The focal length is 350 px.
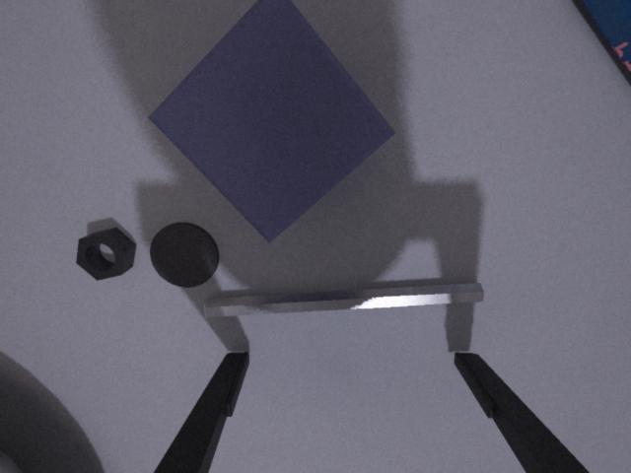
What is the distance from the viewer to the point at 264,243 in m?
0.10

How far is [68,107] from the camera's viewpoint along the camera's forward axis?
0.09 metres

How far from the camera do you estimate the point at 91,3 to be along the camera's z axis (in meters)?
0.09

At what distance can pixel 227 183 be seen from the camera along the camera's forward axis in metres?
0.07

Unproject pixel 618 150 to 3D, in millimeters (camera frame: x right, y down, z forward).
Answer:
(83, -24, 95)

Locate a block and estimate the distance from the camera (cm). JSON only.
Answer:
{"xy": [272, 117], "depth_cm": 6.3}

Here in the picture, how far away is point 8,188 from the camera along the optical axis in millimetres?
99

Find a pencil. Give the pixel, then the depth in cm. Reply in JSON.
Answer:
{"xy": [613, 25], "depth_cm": 8.1}

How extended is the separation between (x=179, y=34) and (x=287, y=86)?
0.05m

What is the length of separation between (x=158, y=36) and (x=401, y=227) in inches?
3.23

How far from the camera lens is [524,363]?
114 mm

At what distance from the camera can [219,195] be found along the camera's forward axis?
10.0 cm

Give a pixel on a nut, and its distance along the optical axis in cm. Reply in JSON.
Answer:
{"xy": [96, 258], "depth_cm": 10.2}

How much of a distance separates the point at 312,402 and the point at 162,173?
0.288ft

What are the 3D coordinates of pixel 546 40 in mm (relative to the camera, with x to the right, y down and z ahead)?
(58, -50, 88)

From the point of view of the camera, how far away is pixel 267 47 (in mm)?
60

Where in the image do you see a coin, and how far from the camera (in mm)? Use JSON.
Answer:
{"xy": [184, 254], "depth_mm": 102}

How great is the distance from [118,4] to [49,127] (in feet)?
0.12
